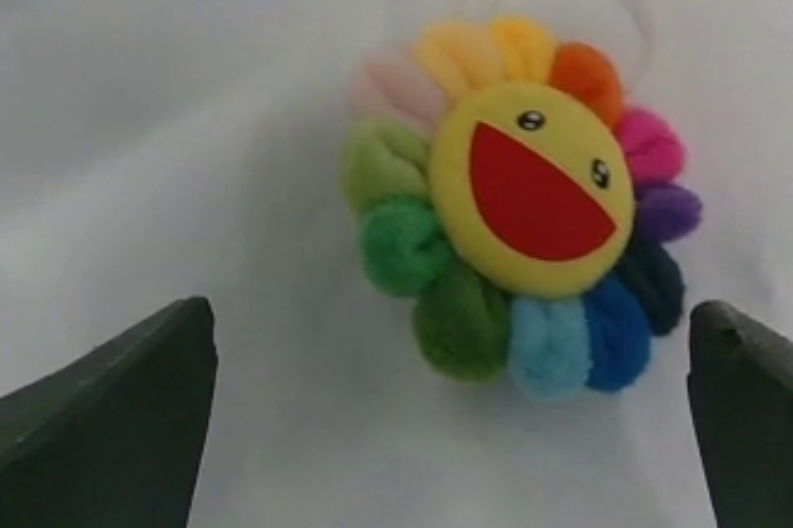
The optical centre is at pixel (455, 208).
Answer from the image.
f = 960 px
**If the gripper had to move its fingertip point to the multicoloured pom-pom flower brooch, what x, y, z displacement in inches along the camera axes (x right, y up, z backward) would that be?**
(0.5, 0.7, -0.5)

